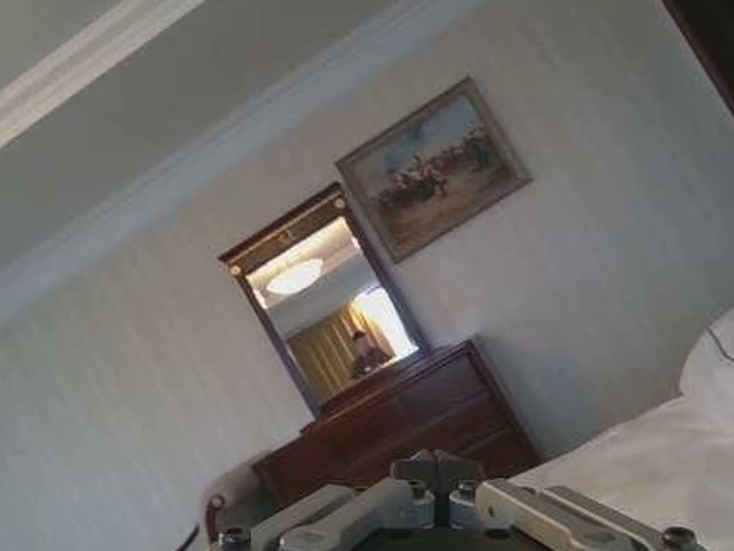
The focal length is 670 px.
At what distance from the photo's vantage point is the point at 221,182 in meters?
3.589

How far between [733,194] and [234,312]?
99.35 inches

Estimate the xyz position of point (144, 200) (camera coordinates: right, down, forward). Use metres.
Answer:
(-1.181, -0.393, 3.640)

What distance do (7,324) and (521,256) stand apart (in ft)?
9.414

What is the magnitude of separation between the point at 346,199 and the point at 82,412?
6.210 ft

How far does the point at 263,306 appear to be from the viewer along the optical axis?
3.474 meters

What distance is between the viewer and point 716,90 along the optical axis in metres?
3.072

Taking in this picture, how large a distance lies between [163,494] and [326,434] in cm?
122.4

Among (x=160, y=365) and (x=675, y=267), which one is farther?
(x=160, y=365)

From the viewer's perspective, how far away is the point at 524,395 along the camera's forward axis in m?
3.205

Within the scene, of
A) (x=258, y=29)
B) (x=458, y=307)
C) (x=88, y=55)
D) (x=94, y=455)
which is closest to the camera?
(x=88, y=55)

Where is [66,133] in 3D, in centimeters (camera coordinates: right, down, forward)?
(-124.8, -59.0, 286.9)

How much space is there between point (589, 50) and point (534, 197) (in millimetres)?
748

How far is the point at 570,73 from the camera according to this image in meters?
3.226

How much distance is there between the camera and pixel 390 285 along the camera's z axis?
131.21 inches

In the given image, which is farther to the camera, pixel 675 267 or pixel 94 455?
pixel 94 455

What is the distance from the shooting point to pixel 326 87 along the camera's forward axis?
348.8 cm

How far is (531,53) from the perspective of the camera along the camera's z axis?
10.729ft

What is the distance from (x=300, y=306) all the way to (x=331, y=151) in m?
0.806

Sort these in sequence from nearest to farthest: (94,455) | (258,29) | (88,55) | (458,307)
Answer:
(88,55)
(258,29)
(458,307)
(94,455)

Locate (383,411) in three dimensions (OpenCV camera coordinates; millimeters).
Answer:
(76, 598, 2897)

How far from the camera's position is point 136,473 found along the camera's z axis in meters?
3.631

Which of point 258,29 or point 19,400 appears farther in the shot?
point 19,400
